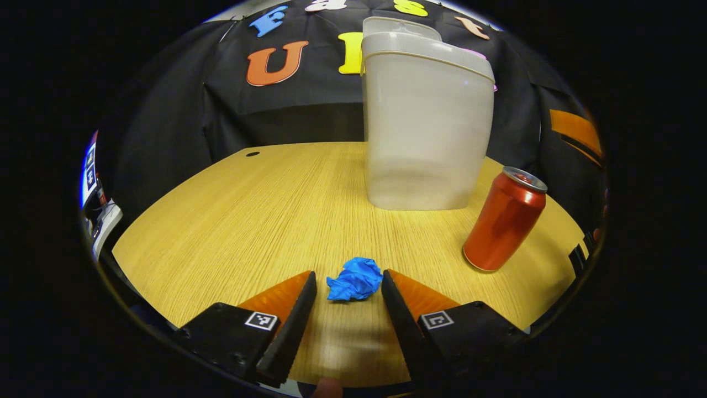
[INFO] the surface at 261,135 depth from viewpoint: 631 mm
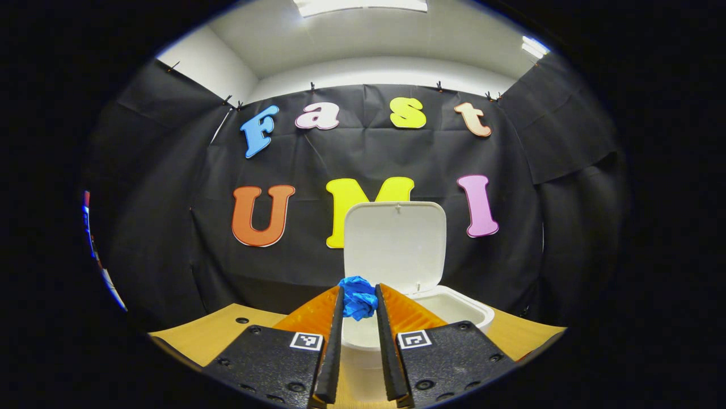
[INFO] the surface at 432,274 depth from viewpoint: 291 mm
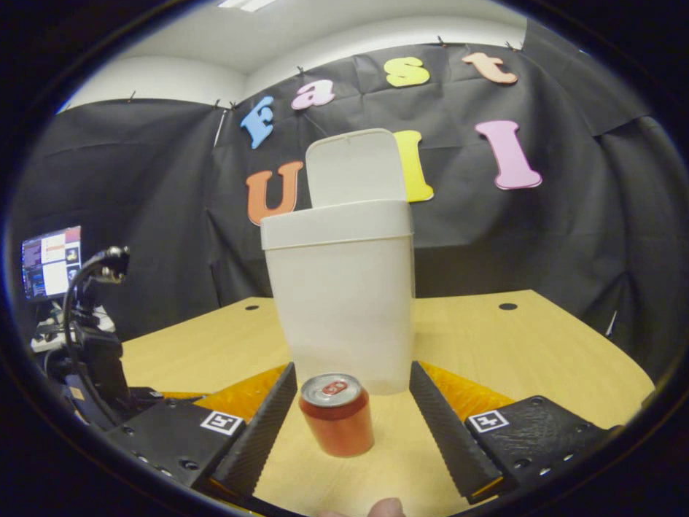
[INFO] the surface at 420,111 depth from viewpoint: 673 mm
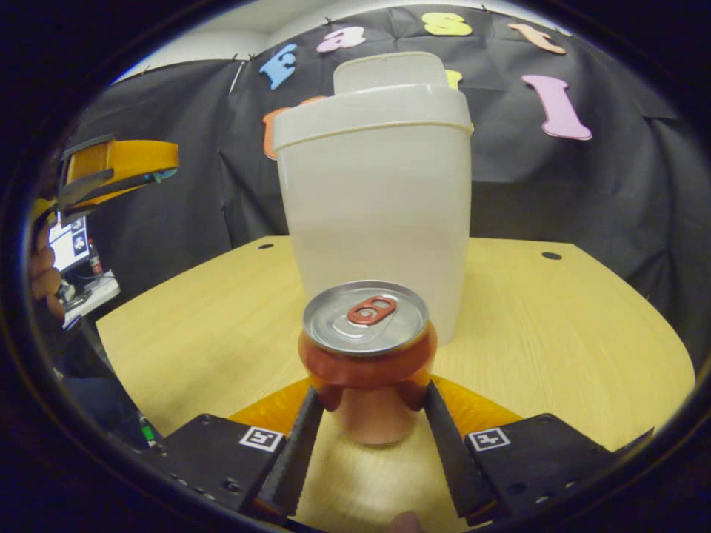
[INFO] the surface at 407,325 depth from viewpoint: 92 mm
